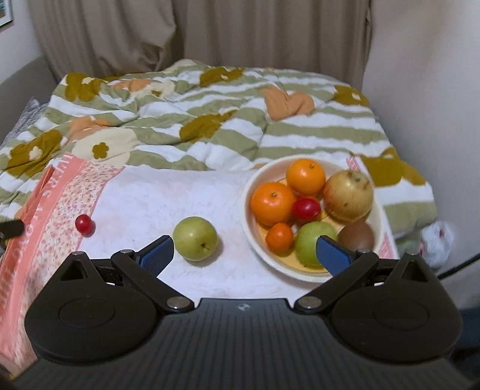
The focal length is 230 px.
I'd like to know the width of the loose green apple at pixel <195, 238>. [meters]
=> 0.055 m.
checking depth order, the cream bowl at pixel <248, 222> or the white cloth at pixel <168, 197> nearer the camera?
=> The cream bowl.
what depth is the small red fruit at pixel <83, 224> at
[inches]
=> 11.0 in.
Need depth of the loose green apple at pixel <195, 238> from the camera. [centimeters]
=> 24.5 cm.
